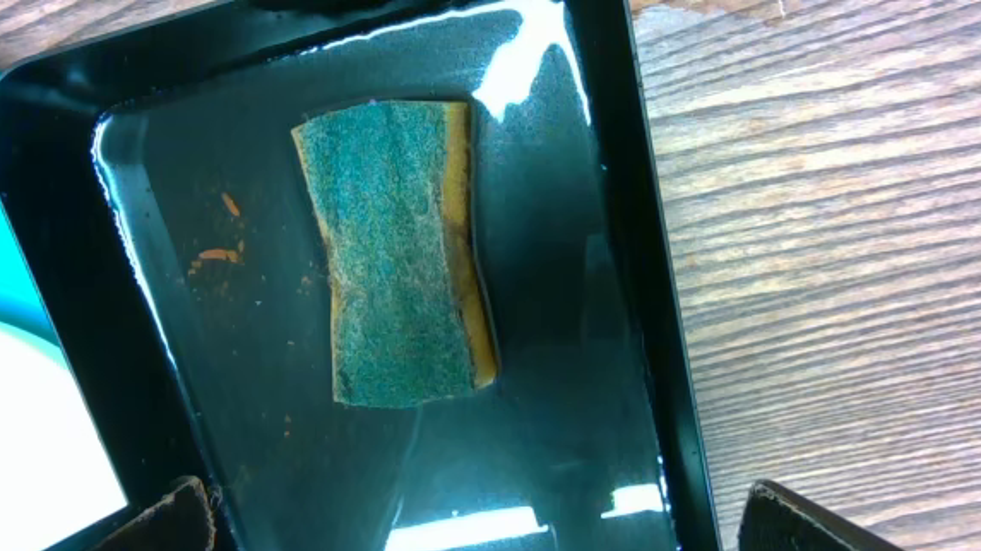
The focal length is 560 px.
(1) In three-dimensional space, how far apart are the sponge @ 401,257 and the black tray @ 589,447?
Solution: around 10.3 centimetres
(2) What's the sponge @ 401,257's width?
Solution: around 4.7 centimetres
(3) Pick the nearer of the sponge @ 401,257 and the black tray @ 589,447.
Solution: the sponge
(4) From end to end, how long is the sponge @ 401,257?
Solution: around 9.3 centimetres
